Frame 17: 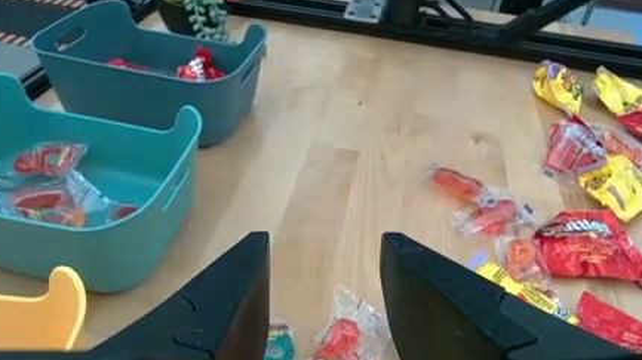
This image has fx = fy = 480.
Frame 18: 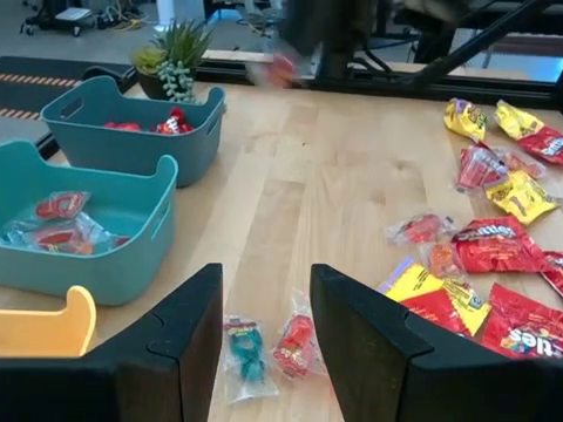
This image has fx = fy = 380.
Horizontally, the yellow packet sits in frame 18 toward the right.
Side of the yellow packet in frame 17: right.
